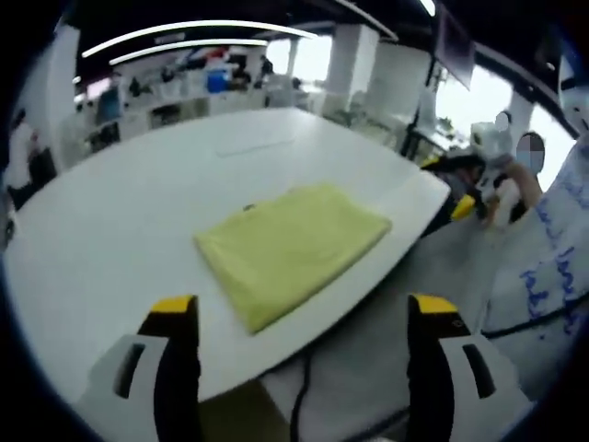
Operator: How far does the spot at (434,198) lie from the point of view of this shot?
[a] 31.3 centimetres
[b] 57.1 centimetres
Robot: [b]
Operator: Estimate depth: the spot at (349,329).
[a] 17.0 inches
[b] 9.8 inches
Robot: [b]
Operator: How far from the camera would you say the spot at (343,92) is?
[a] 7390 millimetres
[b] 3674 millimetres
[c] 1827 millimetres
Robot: [b]
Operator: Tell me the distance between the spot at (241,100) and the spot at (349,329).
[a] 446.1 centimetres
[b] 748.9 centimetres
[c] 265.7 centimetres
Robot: [c]
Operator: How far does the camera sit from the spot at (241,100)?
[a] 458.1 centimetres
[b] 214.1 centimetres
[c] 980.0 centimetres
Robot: [b]
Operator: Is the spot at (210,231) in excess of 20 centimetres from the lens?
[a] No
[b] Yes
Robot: [b]
